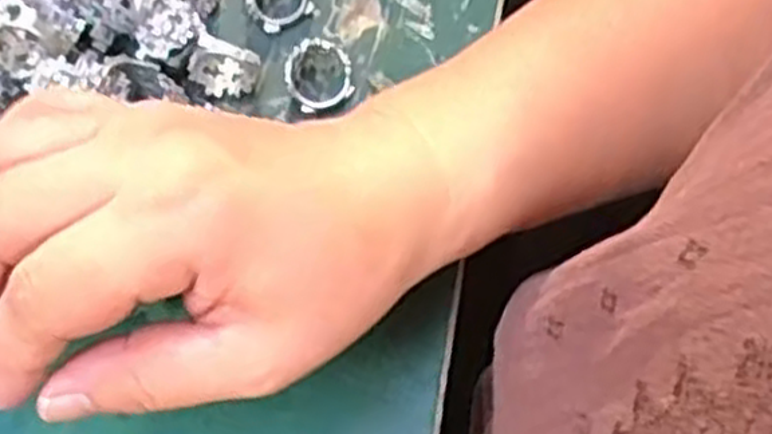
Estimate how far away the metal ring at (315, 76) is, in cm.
32.4
